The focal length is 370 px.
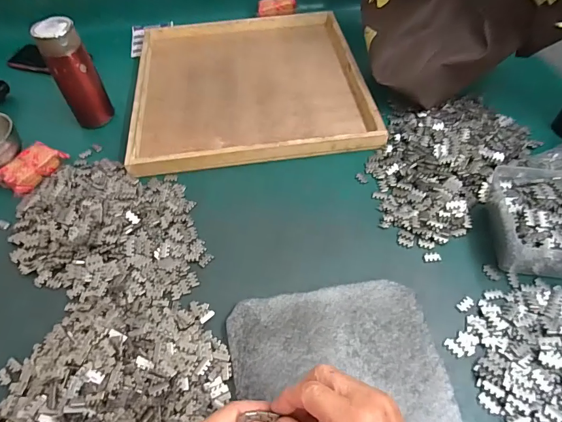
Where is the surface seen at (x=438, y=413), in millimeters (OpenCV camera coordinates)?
(151, 196, 359)

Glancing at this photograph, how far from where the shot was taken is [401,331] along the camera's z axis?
0.41 m

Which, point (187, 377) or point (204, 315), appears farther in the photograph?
point (204, 315)

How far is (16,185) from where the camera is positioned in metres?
0.53

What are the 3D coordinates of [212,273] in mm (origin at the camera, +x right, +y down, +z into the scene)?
(-88, 79, 464)

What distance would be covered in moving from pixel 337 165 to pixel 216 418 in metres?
0.40

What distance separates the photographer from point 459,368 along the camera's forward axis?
15.44 inches

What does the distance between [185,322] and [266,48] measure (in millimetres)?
576

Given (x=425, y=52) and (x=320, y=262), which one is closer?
(x=320, y=262)

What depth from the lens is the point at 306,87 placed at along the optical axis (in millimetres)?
697

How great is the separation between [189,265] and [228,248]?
54mm

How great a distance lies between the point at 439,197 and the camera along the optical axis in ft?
1.68

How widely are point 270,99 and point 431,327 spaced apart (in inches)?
18.00

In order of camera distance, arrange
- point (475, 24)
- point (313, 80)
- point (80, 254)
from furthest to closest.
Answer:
point (313, 80) → point (475, 24) → point (80, 254)

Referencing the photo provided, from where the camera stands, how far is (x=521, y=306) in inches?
16.63

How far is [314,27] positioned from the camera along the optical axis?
805 millimetres

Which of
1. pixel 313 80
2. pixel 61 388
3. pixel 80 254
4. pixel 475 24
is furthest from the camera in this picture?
pixel 313 80

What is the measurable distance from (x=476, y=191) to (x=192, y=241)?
401 mm

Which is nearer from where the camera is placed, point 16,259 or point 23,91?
point 16,259

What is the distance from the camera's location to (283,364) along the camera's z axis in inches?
15.36

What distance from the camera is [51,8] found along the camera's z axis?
32.42 inches

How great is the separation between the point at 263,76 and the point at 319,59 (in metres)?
0.13

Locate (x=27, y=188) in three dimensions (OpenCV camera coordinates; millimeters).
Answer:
(-383, -33, 544)
